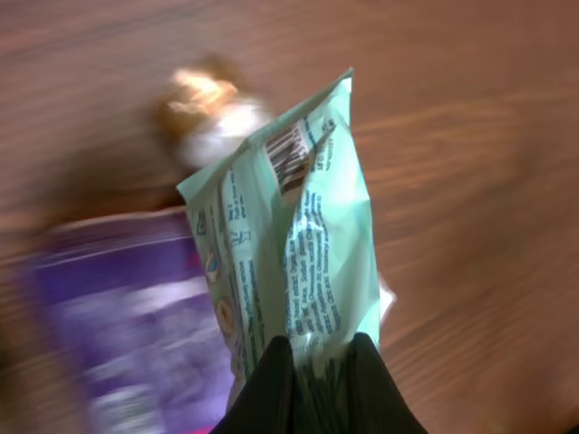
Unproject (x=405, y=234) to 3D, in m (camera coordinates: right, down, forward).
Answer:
(0.091, 0.014, 0.300)

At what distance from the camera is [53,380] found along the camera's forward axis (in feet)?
0.776

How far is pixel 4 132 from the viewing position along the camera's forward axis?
211mm

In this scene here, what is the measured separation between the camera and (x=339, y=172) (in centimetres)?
9.6

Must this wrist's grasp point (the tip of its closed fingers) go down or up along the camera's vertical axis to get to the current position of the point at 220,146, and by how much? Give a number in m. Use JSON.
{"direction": "up", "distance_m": 0.070}

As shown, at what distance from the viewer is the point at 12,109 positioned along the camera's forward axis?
21.0 centimetres

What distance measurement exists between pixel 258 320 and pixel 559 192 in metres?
0.360

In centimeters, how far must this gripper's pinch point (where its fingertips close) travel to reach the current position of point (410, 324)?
24.6

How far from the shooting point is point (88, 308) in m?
0.180

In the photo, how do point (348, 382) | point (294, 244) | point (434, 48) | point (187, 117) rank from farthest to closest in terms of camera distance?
point (434, 48) > point (187, 117) > point (294, 244) > point (348, 382)

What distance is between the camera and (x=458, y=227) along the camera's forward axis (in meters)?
0.316

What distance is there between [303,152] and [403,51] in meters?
0.220

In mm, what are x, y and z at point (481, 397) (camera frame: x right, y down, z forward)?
(181, 169, 356)

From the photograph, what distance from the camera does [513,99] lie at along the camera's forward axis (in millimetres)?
314

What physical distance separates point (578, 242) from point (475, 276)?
0.130m

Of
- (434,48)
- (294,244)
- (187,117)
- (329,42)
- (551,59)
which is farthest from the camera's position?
(551,59)

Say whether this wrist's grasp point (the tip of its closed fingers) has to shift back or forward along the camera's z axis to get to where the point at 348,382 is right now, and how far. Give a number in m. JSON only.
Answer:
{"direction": "back", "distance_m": 0.023}

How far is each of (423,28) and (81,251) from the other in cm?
26.3

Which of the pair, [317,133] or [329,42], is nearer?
[317,133]

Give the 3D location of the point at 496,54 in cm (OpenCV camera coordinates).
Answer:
(16.5, -12.9, 30.2)

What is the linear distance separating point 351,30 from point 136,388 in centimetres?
24.9

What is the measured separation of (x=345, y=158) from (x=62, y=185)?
188 millimetres

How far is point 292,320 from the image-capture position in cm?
9.2

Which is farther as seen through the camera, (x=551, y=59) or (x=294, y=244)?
(x=551, y=59)

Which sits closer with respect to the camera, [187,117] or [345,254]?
[345,254]

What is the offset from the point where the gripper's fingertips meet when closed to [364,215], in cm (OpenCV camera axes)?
(1.5, -3.4, 0.3)

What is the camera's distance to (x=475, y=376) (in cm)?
35.0
